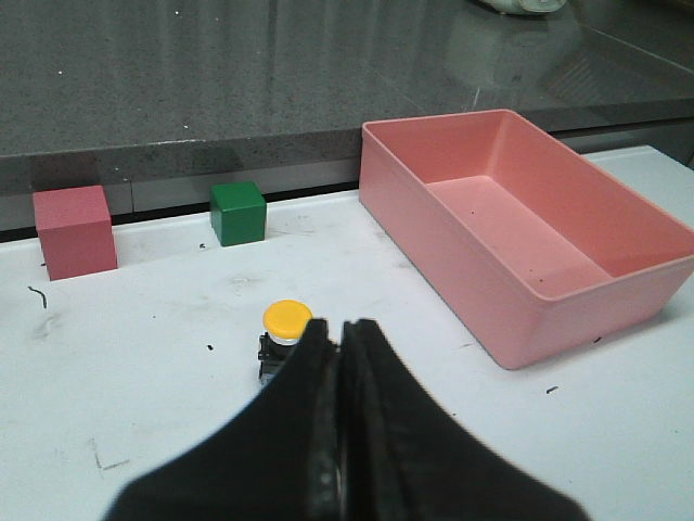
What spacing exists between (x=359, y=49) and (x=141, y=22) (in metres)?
0.337

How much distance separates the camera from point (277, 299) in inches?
20.54

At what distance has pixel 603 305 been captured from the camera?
1.555 ft

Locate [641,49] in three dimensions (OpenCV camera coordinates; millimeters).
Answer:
(621, -396, 1135)

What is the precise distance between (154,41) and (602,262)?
661mm

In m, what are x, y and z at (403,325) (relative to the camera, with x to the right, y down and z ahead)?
(0.054, 0.086, 0.516)

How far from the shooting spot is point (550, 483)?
1.335 feet

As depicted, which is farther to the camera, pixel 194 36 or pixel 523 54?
pixel 523 54

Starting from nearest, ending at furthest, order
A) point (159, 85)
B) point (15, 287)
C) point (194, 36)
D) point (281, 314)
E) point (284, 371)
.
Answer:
point (284, 371) → point (281, 314) → point (15, 287) → point (159, 85) → point (194, 36)

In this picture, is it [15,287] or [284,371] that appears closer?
[284,371]

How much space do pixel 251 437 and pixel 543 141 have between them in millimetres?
689

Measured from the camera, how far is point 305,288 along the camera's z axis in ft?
1.765

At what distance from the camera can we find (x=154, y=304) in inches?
19.47

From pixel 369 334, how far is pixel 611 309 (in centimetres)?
44.9

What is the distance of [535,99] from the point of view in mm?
803

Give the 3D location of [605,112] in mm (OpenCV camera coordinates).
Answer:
(405, -195, 842)

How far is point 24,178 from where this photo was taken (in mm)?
503

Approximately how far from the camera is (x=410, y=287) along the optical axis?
22.02 inches

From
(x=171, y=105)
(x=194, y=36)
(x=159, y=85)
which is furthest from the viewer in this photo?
(x=194, y=36)

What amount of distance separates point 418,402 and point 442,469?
0.063ft

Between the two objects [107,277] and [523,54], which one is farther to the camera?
[523,54]

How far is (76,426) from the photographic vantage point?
0.391 meters

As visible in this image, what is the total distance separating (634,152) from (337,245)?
62.3 centimetres
